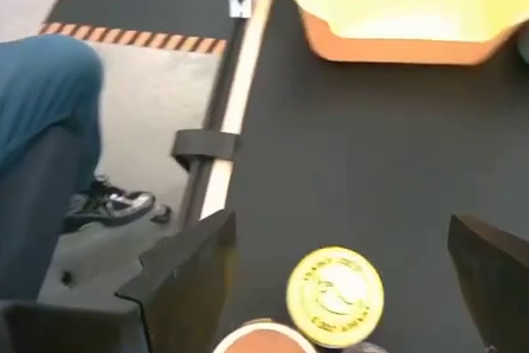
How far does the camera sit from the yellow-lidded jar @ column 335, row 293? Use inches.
~7.6 inches.

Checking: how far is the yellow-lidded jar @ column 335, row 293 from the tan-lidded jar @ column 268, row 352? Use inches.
~1.7 inches.

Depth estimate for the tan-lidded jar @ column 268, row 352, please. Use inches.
~7.3 inches.

